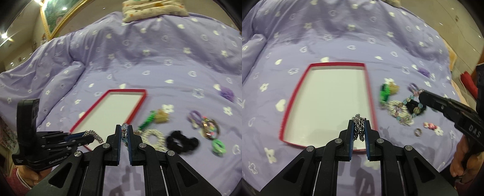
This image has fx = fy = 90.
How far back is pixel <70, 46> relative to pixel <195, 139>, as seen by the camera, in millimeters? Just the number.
554

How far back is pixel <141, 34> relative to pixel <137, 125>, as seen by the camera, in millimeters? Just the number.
165

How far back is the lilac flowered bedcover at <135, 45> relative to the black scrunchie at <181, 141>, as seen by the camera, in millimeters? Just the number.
304

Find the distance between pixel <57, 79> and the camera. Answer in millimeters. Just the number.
628

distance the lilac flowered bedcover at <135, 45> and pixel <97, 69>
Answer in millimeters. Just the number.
344

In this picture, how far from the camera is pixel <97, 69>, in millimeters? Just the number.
671

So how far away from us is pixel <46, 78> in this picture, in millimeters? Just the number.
635

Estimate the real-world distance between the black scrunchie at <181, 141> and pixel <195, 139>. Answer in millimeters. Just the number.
37

